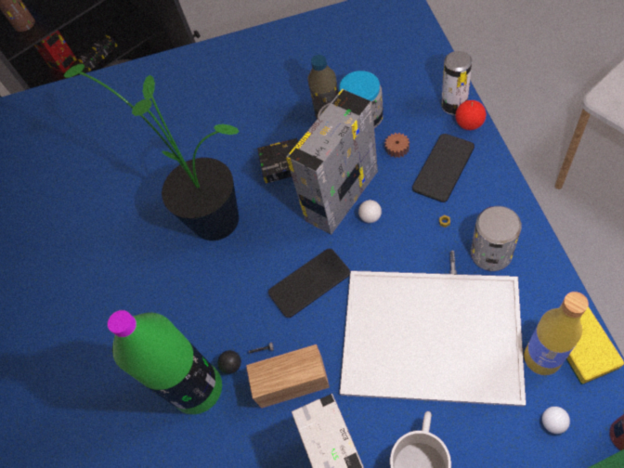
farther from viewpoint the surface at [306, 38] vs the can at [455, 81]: the surface at [306, 38]
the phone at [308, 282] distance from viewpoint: 108.7cm
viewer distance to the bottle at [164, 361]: 81.1cm
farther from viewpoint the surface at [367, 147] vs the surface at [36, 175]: the surface at [36, 175]
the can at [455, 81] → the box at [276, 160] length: 38.7cm
